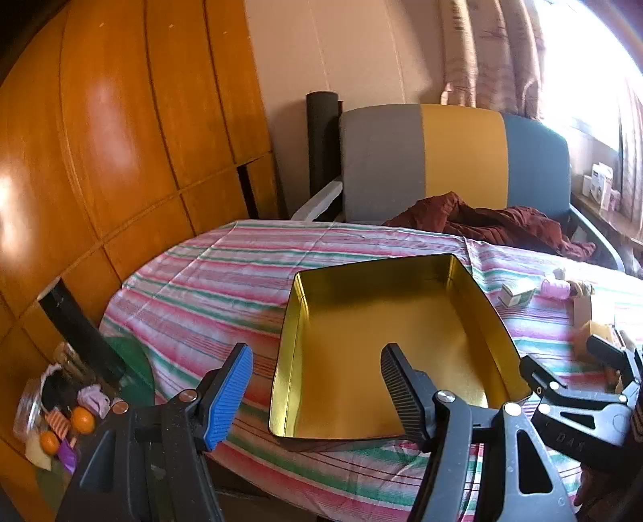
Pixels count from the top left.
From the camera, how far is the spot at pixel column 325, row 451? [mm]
Approximately 210 millimetres

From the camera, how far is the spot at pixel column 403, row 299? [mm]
Approximately 384 millimetres

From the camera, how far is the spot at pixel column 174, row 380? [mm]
Approximately 316 millimetres

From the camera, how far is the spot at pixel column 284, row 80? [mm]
Approximately 1073 millimetres

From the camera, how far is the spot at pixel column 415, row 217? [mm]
Approximately 639 millimetres

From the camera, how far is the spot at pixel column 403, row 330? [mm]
Approximately 336 millimetres

